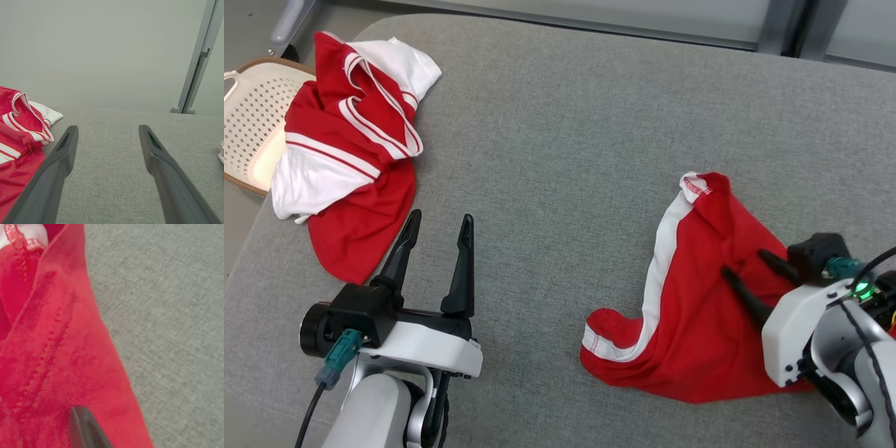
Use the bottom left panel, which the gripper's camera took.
sensor-to-surface at (x=157, y=307) distance (centimetres) ... 15.4
sensor-to-surface at (x=29, y=340) distance (centimetres) ... 10.1
shallower of the surface at (x=137, y=344) and the surface at (x=162, y=241) ... surface at (x=137, y=344)
measured depth of the surface at (x=25, y=289) (centimetres) ... 12.1
camera-nearest of the surface at (x=185, y=287) and the surface at (x=160, y=385) ... surface at (x=160, y=385)
measured distance the surface at (x=157, y=307) to the surface at (x=160, y=385) (centimetres) ... 4.2
